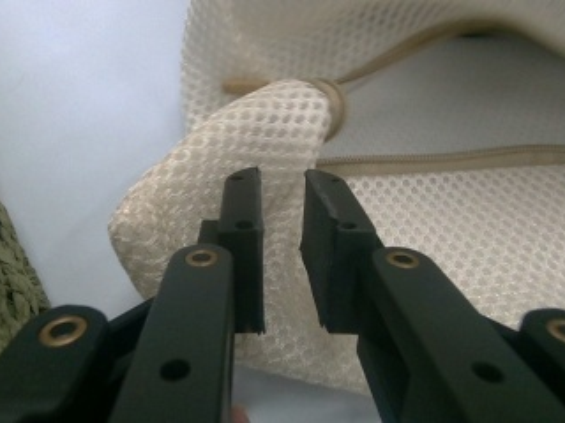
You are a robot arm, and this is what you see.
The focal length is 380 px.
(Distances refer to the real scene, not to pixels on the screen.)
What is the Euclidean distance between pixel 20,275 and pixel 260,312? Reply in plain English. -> My estimate is 6.8 cm.
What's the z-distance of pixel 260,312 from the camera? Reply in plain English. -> Depth: 8.1 cm.
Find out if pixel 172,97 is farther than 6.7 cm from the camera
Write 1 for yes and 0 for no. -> 1
